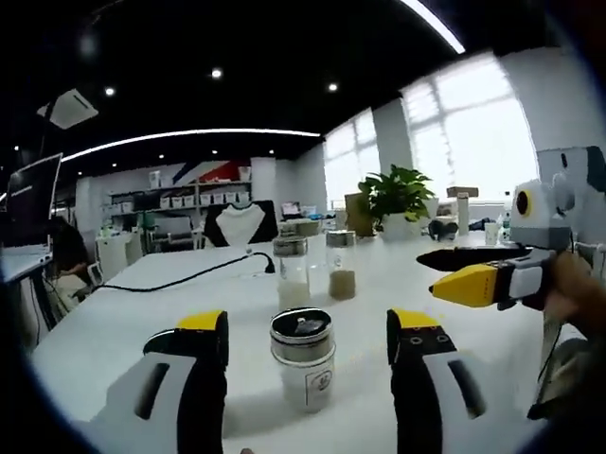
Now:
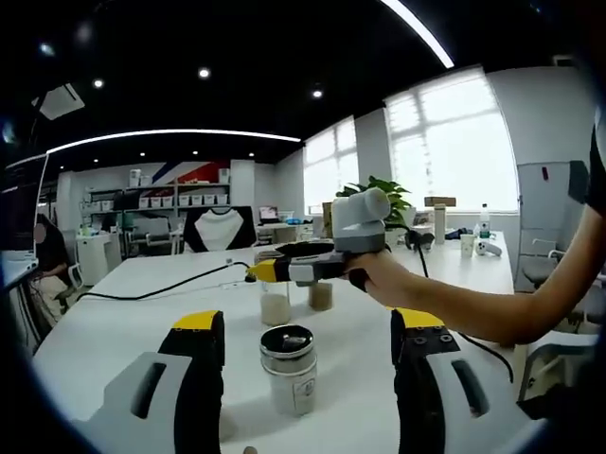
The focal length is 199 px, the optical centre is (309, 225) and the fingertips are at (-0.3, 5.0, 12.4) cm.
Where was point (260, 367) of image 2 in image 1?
[271, 356]
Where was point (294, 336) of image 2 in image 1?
[309, 319]
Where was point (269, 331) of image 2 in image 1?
[283, 315]
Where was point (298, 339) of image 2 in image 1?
[315, 322]
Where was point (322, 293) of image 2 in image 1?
[343, 280]
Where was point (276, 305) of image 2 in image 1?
[294, 292]
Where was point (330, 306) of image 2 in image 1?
[353, 295]
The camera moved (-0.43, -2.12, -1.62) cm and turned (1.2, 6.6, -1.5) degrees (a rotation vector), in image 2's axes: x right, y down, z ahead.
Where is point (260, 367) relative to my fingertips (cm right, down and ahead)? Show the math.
Match in image 1: (271, 356)
Lens distortion: too large to triangulate
Depth by eye ≈ 19.4 cm
Right of the camera ≈ -6.0 cm
Down from the camera ≈ 17.6 cm
From the fingertips = (right, down, depth) - fingertips = (-6.0, 17.6, 19.4) - (-0.3, 5.0, 12.4) = (-5.7, 12.6, 7.0) cm
Between the fingers? no
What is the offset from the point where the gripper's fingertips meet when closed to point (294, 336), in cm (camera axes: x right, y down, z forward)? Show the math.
Match in image 1: (309, 319)
Lens distortion: too large to triangulate
Depth by eye ≈ 13.9 cm
Right of the camera ≈ -1.2 cm
Down from the camera ≈ 8.8 cm
From the fingertips = (right, down, depth) - fingertips = (-1.2, 8.8, 13.9) - (-0.3, 5.0, 12.4) = (-0.9, 3.8, 1.5) cm
Between the fingers? no
